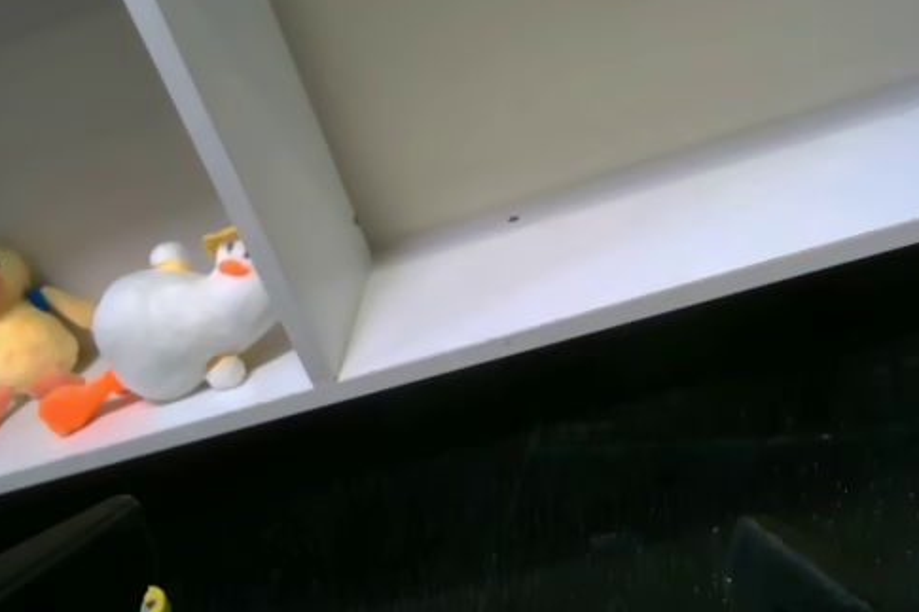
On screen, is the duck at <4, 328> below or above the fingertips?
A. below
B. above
B. above
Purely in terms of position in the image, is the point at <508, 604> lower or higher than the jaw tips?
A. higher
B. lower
B. lower
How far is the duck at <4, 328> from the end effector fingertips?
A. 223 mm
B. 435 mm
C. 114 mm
B. 435 mm
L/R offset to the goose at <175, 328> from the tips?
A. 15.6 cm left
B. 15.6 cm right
A. 15.6 cm left
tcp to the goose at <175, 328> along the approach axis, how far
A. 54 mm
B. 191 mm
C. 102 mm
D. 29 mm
B. 191 mm
